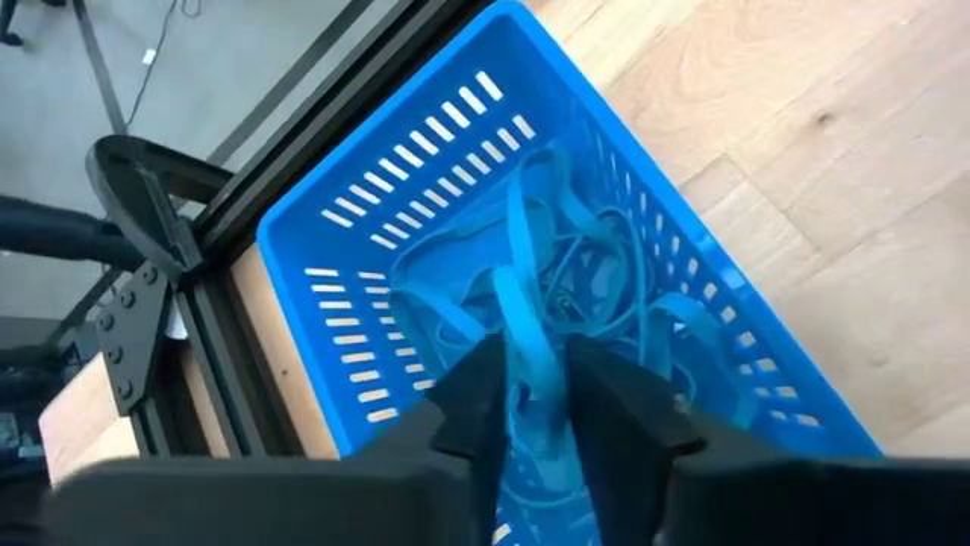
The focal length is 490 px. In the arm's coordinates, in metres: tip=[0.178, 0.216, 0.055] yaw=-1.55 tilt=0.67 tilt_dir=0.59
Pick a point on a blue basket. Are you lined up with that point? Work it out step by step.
Blue basket: pixel (500, 97)
Going straight down, the gripper lands at: (534, 363)
Gap right in the picture ≈ -0.019 m
Gap up in the picture ≈ 0.087 m
Picture right, in the arm's axes = (cos(yaw), sin(yaw)) = (cos(-1.55), sin(-1.55)) = (0.021, -1.000)
Picture up, in the arm's axes = (-sin(yaw), cos(yaw)) = (1.000, 0.021)
Move = gap right × picture right + gap up × picture up = -0.019 × (0.021, -1.000) + 0.087 × (1.000, 0.021) = (0.087, 0.021) m
New position = tip + move = (0.178, 0.216) + (0.087, 0.021) = (0.265, 0.237) m
Length of the move = √(0.087² + 0.021²) = 0.089 m
Lined up (within 0.02 m)? 0.089 ≥ 0.02, so no
